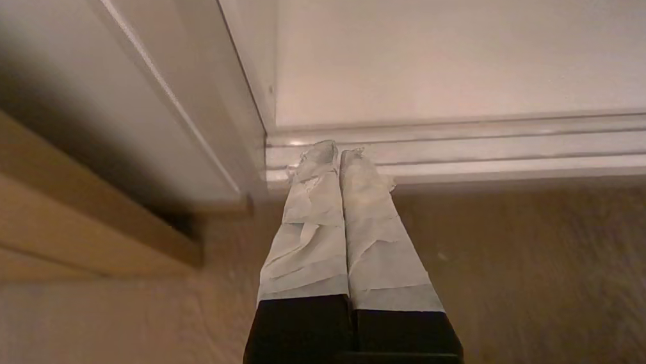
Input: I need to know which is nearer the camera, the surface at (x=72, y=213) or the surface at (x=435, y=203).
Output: the surface at (x=72, y=213)
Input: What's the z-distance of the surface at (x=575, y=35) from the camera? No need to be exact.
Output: 30in
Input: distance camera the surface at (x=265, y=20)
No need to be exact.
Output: 26in
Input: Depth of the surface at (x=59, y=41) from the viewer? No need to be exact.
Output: 12in
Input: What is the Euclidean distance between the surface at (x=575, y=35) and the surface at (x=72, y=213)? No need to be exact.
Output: 33in
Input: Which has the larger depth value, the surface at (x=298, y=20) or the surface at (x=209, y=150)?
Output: the surface at (x=298, y=20)
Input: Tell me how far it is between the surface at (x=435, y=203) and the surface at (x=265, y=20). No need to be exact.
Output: 17in
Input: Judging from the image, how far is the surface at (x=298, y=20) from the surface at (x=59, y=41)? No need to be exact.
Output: 22in
